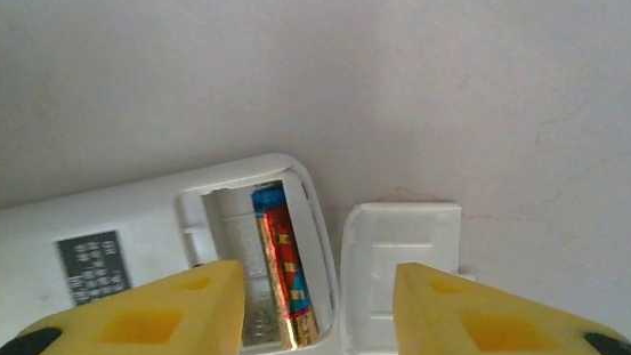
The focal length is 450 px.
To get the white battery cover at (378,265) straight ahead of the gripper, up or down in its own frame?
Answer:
down
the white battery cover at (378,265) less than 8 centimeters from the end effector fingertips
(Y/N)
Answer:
Y
